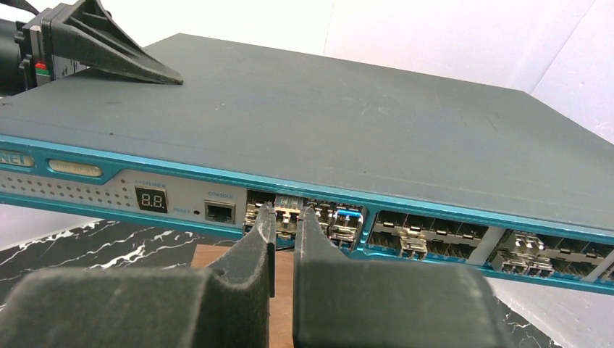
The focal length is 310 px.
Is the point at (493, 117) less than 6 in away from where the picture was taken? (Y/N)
N
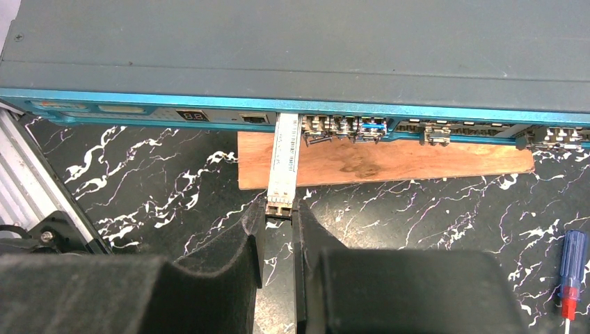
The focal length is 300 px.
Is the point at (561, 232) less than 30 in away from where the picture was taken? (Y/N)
Y
